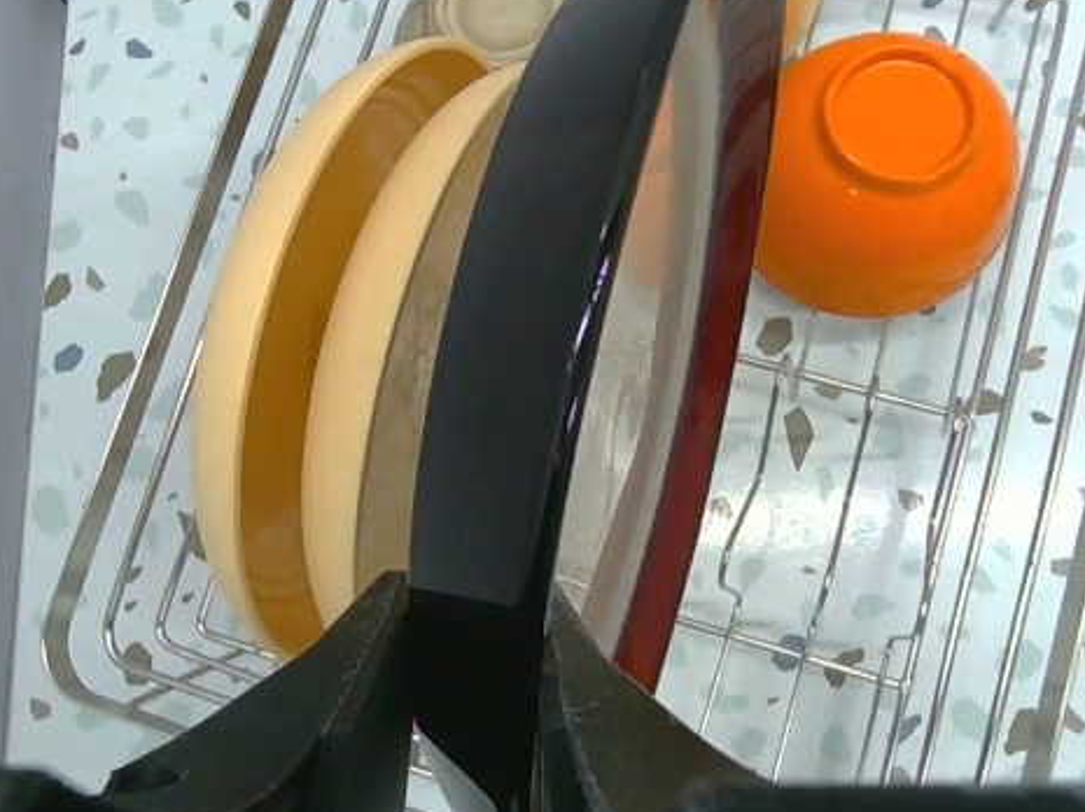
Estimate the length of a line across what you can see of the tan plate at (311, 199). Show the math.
Real size ≈ 14.3 cm
Opposite edges: (227, 599), (387, 52)
Size in the image = √((387 - 227)² + (599 - 52)²) = 570 px
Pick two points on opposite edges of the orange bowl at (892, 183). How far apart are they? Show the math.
Real size ≈ 10.2 cm
Opposite edges: (873, 315), (913, 35)
Size in the image = √((913 - 873)² + (315 - 35)²) = 283 px
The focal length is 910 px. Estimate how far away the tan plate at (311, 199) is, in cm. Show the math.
Distance from the camera = focal length · real size / size in the image = 910 · 14.3 / 570 = 22.8 cm
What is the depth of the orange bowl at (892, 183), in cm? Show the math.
Distance from the camera = focal length · real size / size in the image = 910 · 10.2 / 283 = 32.8 cm
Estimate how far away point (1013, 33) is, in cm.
40.9
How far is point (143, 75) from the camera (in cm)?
44.9
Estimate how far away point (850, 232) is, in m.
0.331
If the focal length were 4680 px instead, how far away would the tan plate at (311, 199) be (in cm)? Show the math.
Distance from the camera = focal length · real size / size in the image = 4680 · 14.3 / 570 = 117.4 cm
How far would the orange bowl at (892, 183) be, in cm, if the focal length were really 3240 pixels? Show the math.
Distance from the camera = focal length · real size / size in the image = 3240 · 10.2 / 283 = 116.8 cm
